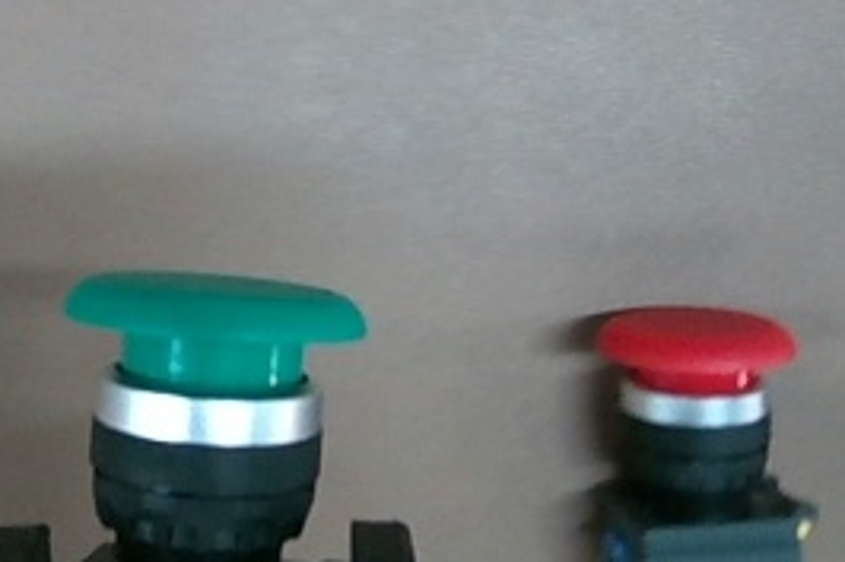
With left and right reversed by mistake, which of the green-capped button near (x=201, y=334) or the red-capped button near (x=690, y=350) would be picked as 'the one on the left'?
the red-capped button
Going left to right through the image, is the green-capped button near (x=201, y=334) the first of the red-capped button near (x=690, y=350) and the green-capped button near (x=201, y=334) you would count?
yes
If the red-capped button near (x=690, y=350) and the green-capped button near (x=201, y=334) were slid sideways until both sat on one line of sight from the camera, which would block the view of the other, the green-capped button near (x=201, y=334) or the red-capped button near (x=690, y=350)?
the green-capped button
